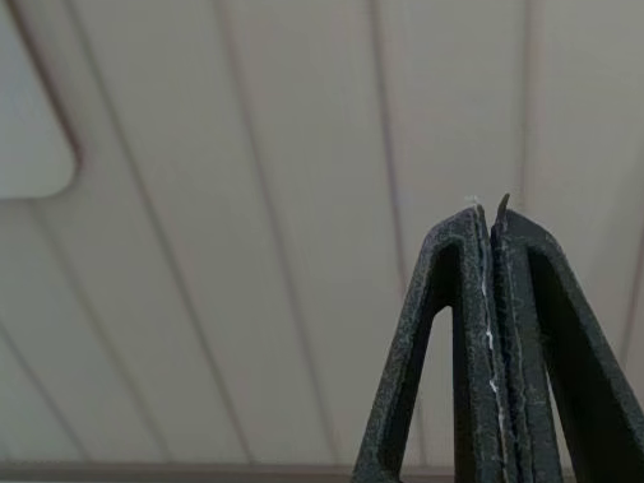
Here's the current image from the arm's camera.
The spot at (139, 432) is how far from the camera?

105.6 cm

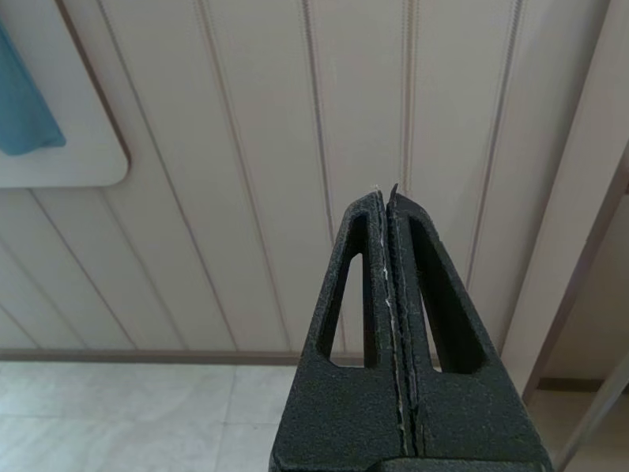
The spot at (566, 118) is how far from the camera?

62.9 cm

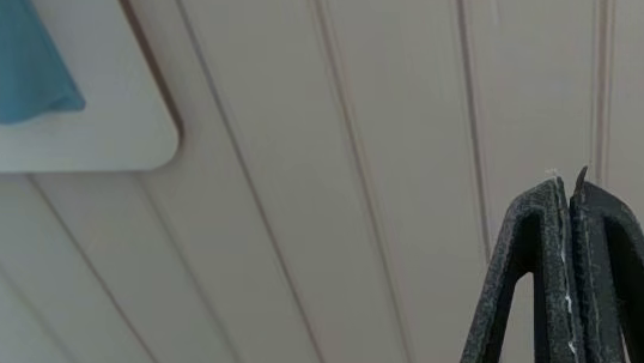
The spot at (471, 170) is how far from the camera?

73.3 cm

